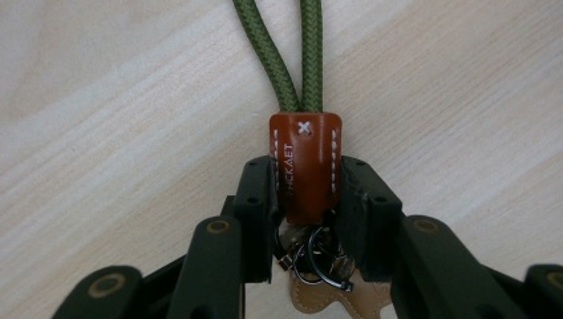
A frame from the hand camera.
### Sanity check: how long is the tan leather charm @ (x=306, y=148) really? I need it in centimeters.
3.5 cm.

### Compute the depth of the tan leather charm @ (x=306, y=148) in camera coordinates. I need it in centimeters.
8.7 cm.

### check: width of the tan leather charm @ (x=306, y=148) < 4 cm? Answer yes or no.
Yes.

